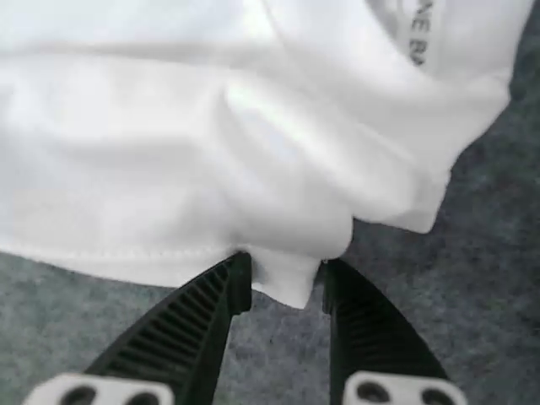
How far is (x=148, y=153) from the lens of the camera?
101mm

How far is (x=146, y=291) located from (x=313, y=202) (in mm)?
64

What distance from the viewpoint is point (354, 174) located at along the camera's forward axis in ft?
0.319

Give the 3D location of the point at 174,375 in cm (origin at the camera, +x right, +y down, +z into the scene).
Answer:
(-2.2, 3.6, 7.9)

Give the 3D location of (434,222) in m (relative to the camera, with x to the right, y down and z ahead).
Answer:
(0.047, 0.006, 0.113)

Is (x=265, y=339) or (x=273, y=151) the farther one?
(x=265, y=339)

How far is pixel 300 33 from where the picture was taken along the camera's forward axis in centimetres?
8.7

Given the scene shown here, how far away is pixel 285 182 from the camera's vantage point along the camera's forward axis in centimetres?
10.2

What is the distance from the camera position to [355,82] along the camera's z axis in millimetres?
90

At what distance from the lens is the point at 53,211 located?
0.112m

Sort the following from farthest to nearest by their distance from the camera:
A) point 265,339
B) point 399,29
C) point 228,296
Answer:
point 265,339 → point 228,296 → point 399,29

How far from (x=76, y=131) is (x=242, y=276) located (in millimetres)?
60

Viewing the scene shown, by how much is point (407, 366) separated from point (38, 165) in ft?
0.346

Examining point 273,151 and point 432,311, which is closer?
point 273,151

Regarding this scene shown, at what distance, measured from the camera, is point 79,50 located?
9.3 centimetres

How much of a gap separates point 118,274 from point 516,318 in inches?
5.25

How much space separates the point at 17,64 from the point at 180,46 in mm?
42

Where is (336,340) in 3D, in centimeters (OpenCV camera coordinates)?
(1.4, 3.3, 9.1)

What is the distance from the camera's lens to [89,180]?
106mm

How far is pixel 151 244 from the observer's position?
11.6cm

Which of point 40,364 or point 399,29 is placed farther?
point 40,364

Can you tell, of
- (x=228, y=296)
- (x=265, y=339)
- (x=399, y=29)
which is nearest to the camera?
(x=399, y=29)

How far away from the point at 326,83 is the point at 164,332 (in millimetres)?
71
